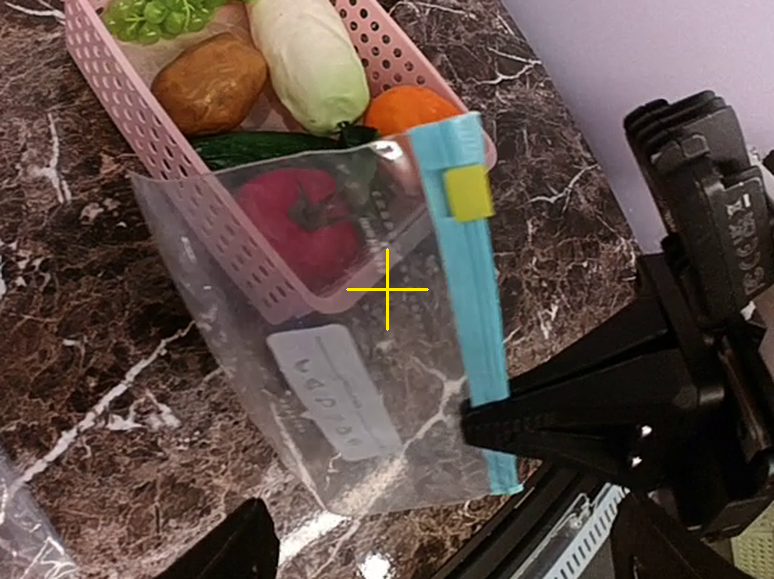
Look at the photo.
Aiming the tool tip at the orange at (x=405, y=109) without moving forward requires 2.4 cm to the left and 6.0 cm up.
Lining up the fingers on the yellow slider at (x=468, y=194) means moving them 0.5 cm to the right and 5.7 cm up.
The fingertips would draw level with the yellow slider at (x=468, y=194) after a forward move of 5.1 cm.
